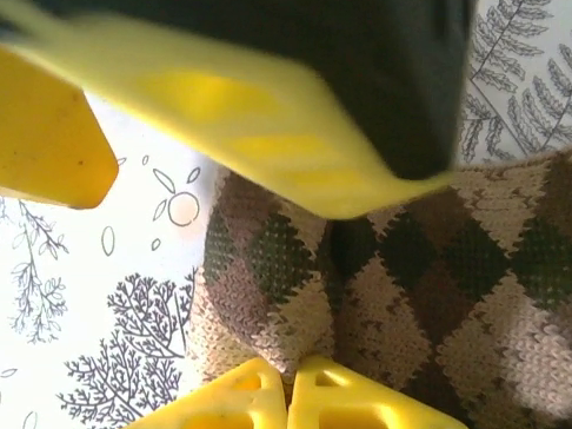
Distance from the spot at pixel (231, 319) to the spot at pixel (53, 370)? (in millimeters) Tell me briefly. Close to 63 mm.
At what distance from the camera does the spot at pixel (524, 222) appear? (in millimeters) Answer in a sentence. That's 95 mm.
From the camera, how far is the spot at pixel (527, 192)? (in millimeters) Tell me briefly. Around 96 mm.
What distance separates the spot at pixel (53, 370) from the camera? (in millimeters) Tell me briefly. Maybe 120 mm.
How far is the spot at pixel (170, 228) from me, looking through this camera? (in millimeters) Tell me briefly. 122 mm, roughly.
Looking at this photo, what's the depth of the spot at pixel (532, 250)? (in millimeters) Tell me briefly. Somewhere near 93 mm.
